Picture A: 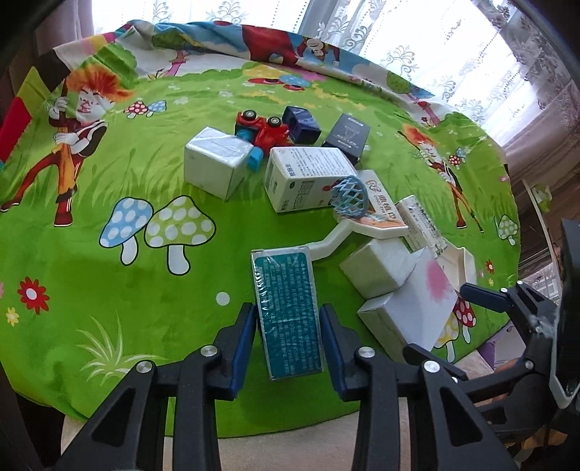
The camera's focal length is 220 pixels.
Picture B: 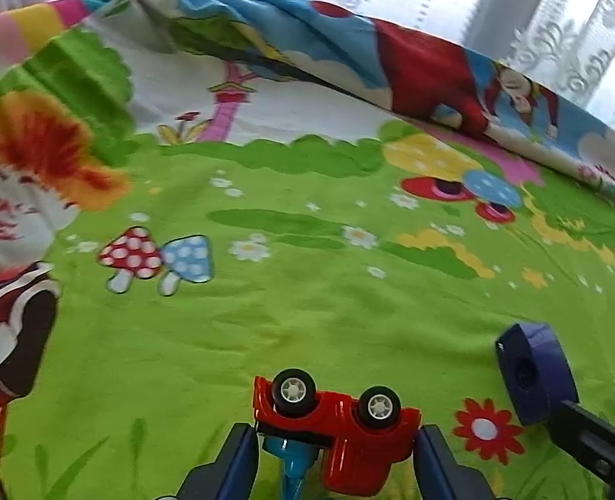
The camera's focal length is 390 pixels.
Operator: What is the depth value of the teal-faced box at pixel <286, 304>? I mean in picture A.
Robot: approximately 10.8 cm
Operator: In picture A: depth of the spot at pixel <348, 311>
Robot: approximately 17.2 cm
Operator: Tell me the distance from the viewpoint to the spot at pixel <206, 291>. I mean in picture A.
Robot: approximately 14.9 cm
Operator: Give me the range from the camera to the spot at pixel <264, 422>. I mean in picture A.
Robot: approximately 12.4 cm
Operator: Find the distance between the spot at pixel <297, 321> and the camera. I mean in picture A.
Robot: approximately 10.8 cm
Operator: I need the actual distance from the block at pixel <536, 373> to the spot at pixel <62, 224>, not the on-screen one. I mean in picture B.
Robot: approximately 26.9 cm
